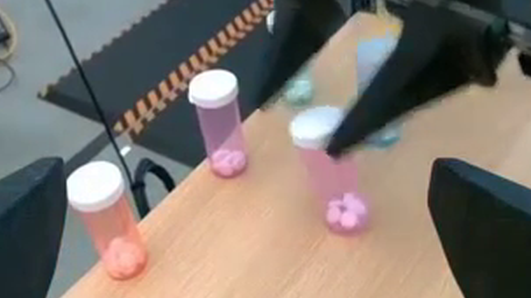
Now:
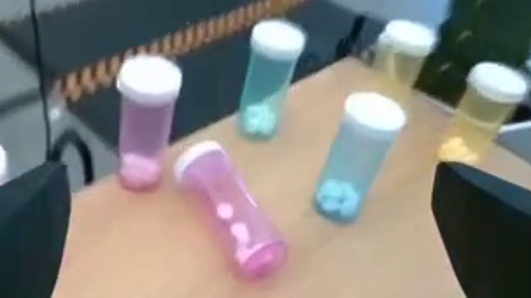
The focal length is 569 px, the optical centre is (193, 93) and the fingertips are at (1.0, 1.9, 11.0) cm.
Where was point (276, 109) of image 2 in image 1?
[308, 75]
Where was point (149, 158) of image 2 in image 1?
[233, 149]
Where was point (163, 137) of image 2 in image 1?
[237, 129]
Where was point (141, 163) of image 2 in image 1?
[227, 154]
